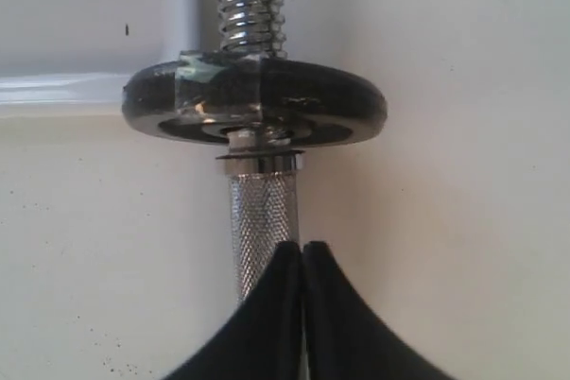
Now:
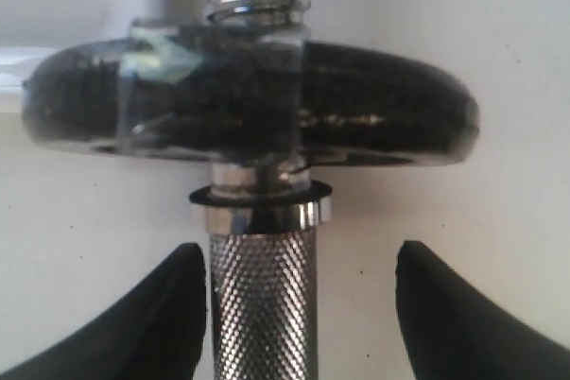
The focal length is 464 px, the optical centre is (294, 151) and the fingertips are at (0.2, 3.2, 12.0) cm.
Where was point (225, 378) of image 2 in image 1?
[239, 268]
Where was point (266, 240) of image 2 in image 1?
[261, 179]
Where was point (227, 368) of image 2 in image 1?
[241, 259]
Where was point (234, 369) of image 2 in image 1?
[245, 259]
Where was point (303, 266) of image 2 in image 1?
[285, 197]
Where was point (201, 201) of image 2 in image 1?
[222, 158]
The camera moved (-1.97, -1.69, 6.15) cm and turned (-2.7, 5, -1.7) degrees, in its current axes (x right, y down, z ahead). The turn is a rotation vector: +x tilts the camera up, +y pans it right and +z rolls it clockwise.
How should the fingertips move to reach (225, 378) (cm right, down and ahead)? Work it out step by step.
In image 1: (239, 268)
Lens distortion: small
Without the rotation = (239, 268) rotated by (2.7, -5, 1.7) degrees = (195, 244)
Shift in y = 244 − 378 = -134 px
Pixels from centre = 244 − 151 = 93 px
Depth = (focal length × move down − pixels from centre × move ahead) ÷ shift = (464 × (-1.69) − 93 × 6.15) ÷ (-134) = (-784.16 − 571.95) ÷ (-134) = -1356.11 ÷ (-134) = 10.1 cm
Right of the camera = (x − centre x) × depth ÷ focal length = (225 − 294) × 10.1 ÷ 464 = -1.5 cm
Down from the camera = (y − centre y) × depth ÷ focal length = (378 − 151) × 10.1 ÷ 464 = 4.9 cm
Offset = (right, down, depth) − fingertips = (-1.5, 4.9, 10.1) − (0.2, 3.2, 12.0) = (-1.7, 1.7, -1.9) cm
Would the fingertips close on that exact spot? yes
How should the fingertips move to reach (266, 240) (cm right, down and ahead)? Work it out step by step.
In image 1: (261, 179)
Lens distortion: small
Without the rotation = (261, 179) rotated by (2.7, -5, 1.7) degrees = (220, 156)
Shift in y = 156 − 240 = -84 px
Pixels from centre = 156 − 151 = 5 px
Depth = (focal length × move down − pixels from centre × move ahead) ÷ shift = (464 × (-1.69) − 5 × 6.15) ÷ (-84) = (-784.16 − 30.75) ÷ (-84) = -814.91 ÷ (-84) = 9.7 cm
Right of the camera = (x − centre x) × depth ÷ focal length = (266 − 294) × 9.7 ÷ 464 = -0.6 cm
Down from the camera = (y − centre y) × depth ÷ focal length = (240 − 151) × 9.7 ÷ 464 = 1.9 cm
Offset = (right, down, depth) − fingertips = (-0.6, 1.9, 9.7) − (0.2, 3.2, 12.0) = (-0.8, -1.3, -2.3) cm
Would the fingertips close on that exact spot? no
